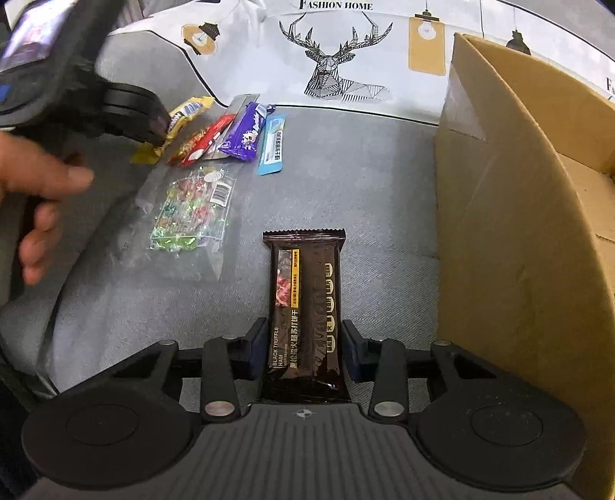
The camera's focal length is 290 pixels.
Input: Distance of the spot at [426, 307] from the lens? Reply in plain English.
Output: Approximately 18 cm.
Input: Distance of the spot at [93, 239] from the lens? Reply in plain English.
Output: Approximately 24 cm.
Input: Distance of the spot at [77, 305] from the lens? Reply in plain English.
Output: Approximately 20 cm.
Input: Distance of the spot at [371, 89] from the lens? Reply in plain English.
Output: Approximately 35 cm.
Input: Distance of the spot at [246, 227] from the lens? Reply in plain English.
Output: Approximately 23 cm.
